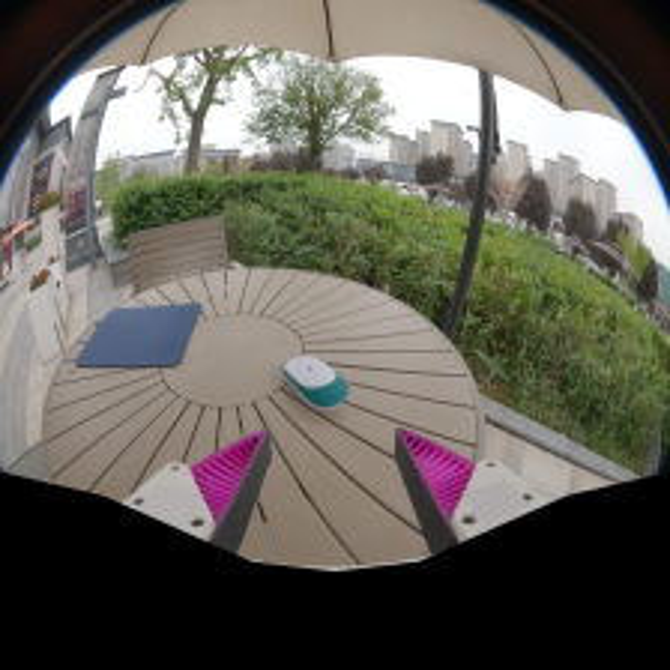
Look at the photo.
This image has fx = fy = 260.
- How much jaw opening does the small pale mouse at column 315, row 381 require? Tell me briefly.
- About 2.0 inches, judging by the image.
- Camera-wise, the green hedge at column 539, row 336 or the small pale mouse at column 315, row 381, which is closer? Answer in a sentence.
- That's the small pale mouse.
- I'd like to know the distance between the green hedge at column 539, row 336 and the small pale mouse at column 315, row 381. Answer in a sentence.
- That's roughly 63.9 inches.
